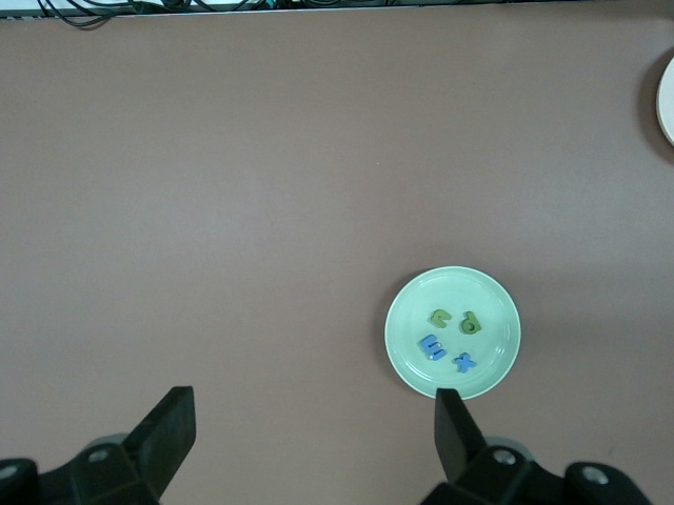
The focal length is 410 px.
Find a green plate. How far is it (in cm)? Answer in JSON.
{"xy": [455, 289], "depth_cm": 61.6}
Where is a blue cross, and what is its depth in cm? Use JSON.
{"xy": [464, 362], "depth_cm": 61.4}
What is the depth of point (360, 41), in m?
0.616
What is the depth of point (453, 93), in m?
0.615
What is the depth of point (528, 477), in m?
0.098
